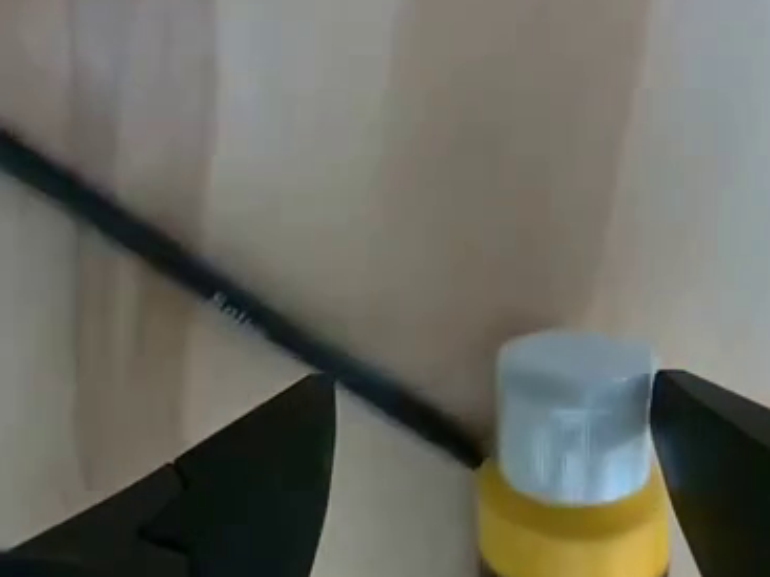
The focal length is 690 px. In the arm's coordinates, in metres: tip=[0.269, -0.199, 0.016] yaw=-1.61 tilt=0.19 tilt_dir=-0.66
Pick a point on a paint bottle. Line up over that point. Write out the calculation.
Paint bottle: pixel (571, 487)
Where the gripper would land: (501, 390)
Error right in the picture ≈ 0.012 m
Error up in the picture ≈ -0.016 m
Picture right, in the arm's axes = (cos(yaw), sin(yaw)) = (cos(-1.61), sin(-1.61)) = (-0.039, -0.999)
Picture up, in the arm's axes = (-sin(yaw), cos(yaw)) = (0.999, -0.039)
Move = error right · picture right + error up · picture up = 0.012 · (-0.039, -0.999) + (-0.016) · (0.999, -0.039) = (-0.016, -0.011) m
New position = tip + move = (0.269, -0.199) + (-0.016, -0.011) = (0.253, -0.210) m
Length of the move = √((-0.016)² + (-0.011)²) = 0.019 m
Lined up before moving (within 0.02 m)? 0.019 < 0.02, so yes
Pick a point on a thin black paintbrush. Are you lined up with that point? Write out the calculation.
Thin black paintbrush: pixel (177, 265)
Where the gripper would land: (501, 390)
Error right in the picture ≈ -0.056 m
Error up in the picture ≈ 0.020 m
Picture right, in the arm's axes = (cos(yaw), sin(yaw)) = (cos(-1.61), sin(-1.61)) = (-0.039, -0.999)
Picture up, in the arm's axes = (-sin(yaw), cos(yaw)) = (0.999, -0.039)
Move = error right · picture right + error up · picture up = -0.056 · (-0.039, -0.999) + 0.020 · (0.999, -0.039) = (0.022, 0.055) m
New position = tip + move = (0.269, -0.199) + (0.022, 0.055) = (0.291, -0.144) m
Length of the move = √(0.022² + 0.055²) = 0.059 m
Lined up (within 0.02 m)? 0.059 ≥ 0.02, so no
